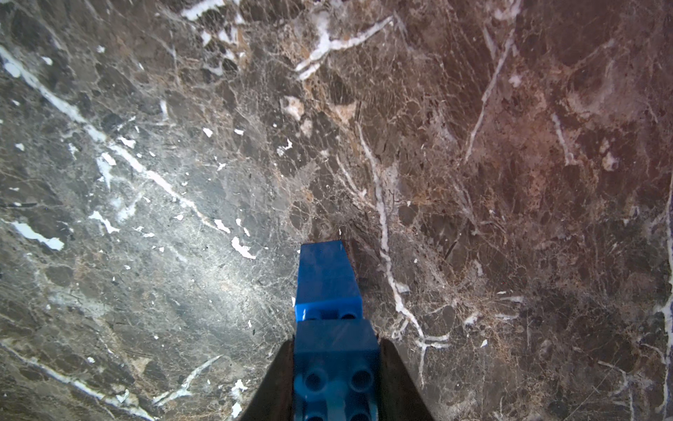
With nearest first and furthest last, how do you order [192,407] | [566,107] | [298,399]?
1. [298,399]
2. [566,107]
3. [192,407]

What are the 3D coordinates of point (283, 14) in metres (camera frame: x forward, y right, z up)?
(0.147, -0.031, 0.117)

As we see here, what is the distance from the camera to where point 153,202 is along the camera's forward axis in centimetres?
16.4

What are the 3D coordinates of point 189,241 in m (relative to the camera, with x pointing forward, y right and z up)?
(0.173, -0.105, -0.017)

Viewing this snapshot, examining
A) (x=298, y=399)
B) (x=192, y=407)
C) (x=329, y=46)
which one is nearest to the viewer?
(x=298, y=399)

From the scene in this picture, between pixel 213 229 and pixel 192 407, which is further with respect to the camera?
pixel 192 407

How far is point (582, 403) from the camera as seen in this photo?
10.06 inches

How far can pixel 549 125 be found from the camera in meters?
0.181

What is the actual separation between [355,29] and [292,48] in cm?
4.3

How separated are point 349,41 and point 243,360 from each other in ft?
0.792

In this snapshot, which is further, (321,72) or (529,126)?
(529,126)

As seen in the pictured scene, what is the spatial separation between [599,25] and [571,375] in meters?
0.297

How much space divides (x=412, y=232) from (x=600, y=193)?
0.545ft

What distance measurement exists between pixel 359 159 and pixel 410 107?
0.164 feet

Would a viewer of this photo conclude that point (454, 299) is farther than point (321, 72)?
Yes

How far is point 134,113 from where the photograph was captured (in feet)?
0.495

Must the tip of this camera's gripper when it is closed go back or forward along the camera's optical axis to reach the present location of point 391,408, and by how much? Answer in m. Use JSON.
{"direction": "back", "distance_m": 0.024}

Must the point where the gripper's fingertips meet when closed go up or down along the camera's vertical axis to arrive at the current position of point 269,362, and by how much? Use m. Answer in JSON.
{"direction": "down", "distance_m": 0.067}

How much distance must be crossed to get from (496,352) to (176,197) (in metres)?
0.305

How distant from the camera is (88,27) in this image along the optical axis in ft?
0.454

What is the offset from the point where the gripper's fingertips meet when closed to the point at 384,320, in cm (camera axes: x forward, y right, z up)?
(11.0, 4.4, -3.4)

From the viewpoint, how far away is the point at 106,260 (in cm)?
17.0

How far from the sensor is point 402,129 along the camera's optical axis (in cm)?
17.1

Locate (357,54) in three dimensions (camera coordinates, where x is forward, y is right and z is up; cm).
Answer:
(15.7, 1.6, 10.0)

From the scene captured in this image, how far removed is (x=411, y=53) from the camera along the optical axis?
6.29 inches

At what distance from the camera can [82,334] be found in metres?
0.180

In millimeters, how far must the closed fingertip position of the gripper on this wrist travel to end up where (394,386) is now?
30
